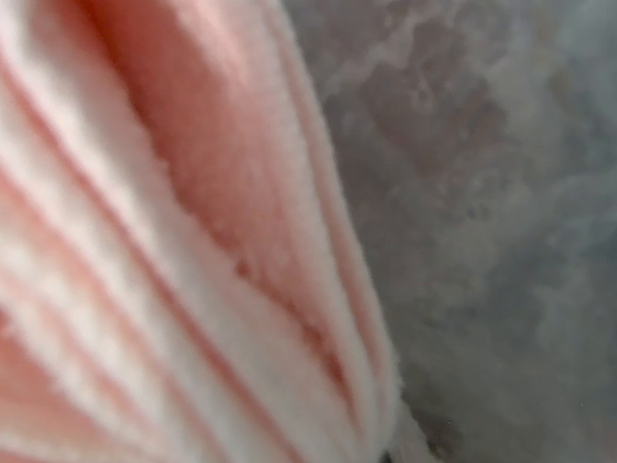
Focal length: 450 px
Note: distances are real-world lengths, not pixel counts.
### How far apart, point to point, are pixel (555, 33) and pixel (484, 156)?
Around 2.0 cm.

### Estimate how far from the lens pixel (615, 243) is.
Around 6.2 cm.

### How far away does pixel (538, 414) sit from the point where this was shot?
Around 8.5 cm.

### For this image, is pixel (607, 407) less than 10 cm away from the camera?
Yes.

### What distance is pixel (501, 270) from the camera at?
Around 7.7 cm.

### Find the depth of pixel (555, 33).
Around 5.3 cm.

